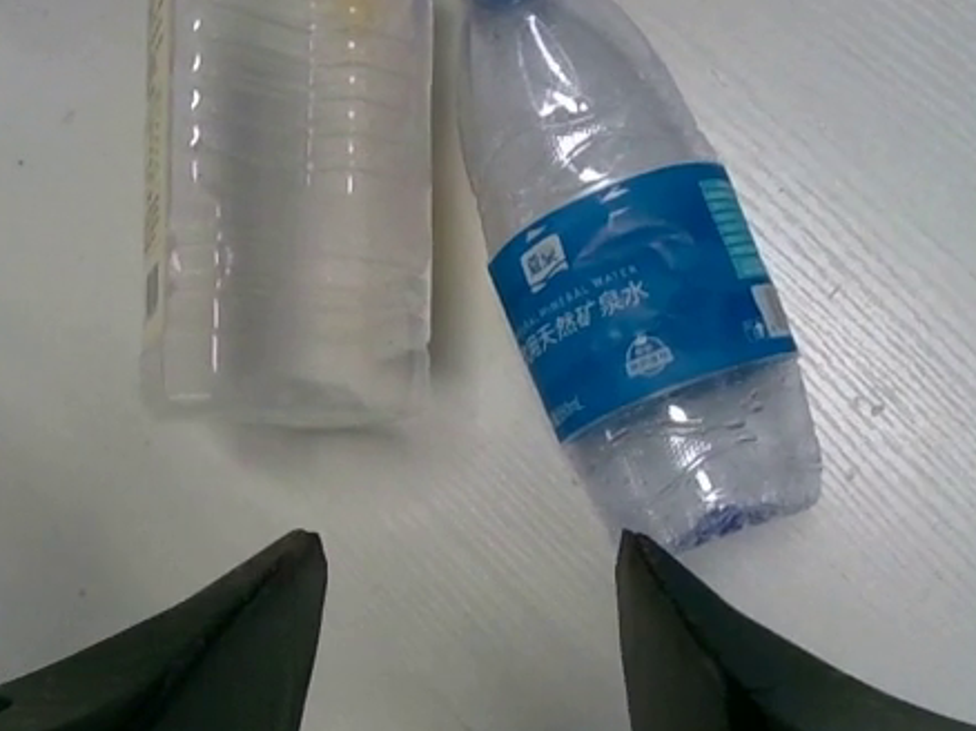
Only counting the approach direction, the white-capped plain bottle at pixel column 290, row 12 is forward of the fingertip plane by 18.3 cm.
Ignoring sideways offset, the blue-capped bottle at pixel column 642, row 306 is ahead of the fingertips along the tool axis by 11.0 cm.
To be in line with the blue-capped bottle at pixel column 642, row 306, the fingertips should slide 4.5 cm to the right.
For the fingers to line up with the white-capped plain bottle at pixel column 290, row 12, the hand should shift 5.9 cm to the left.
